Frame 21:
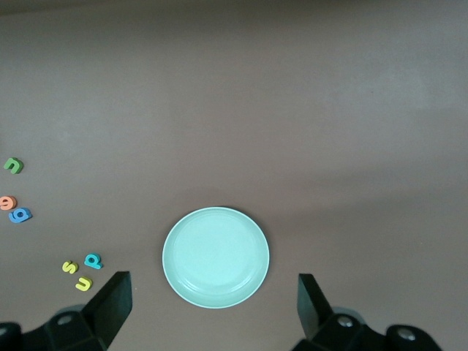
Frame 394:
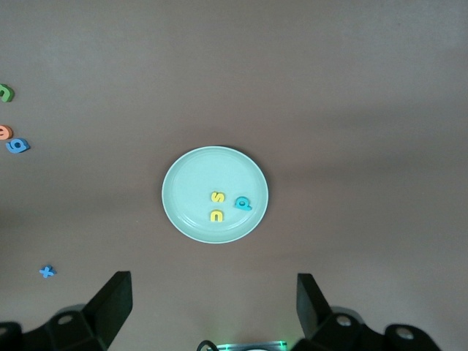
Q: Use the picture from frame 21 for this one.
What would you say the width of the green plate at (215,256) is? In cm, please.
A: 19.8 cm
